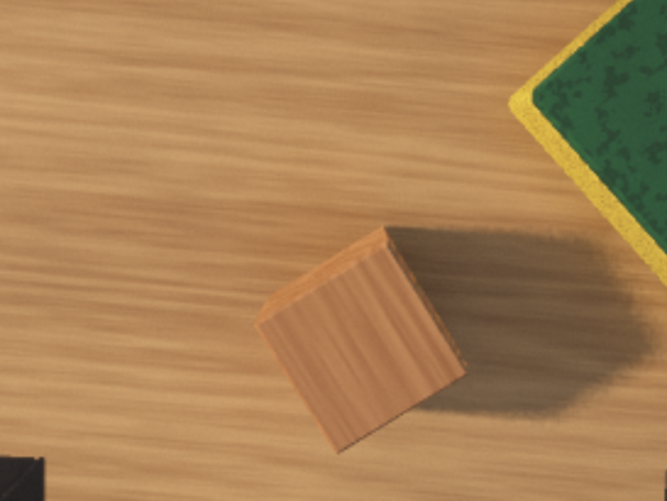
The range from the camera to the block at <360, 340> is 21 centimeters.
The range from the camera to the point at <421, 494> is 26 centimeters.
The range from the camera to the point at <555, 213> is 24 centimeters.
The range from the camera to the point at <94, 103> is 24 centimeters.
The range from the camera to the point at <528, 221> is 24 centimeters.
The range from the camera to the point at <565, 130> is 20 centimeters.
